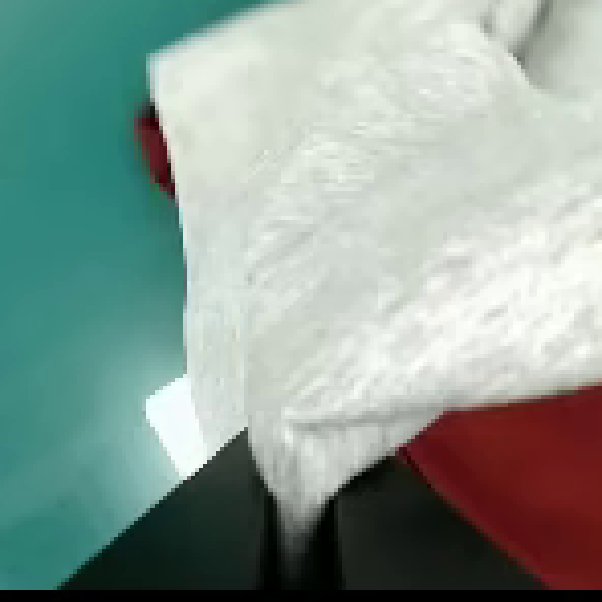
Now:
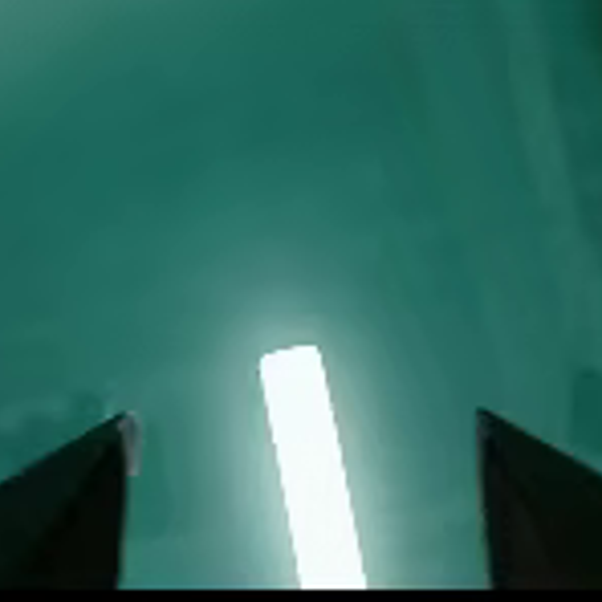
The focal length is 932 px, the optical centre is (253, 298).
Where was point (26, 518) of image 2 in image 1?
on the gripper
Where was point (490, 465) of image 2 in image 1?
on the gripper
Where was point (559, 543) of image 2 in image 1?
on the gripper
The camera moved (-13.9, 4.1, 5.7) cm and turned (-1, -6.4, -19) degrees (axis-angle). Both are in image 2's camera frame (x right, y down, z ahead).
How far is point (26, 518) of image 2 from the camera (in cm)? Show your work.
Same point in image 1: it moves with the camera, so can't triangulate
Estimated depth ≈ 12.4 cm
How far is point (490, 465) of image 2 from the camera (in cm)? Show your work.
Same point in image 1: it moves with the camera, so can't triangulate
Estimated depth ≈ 15.3 cm
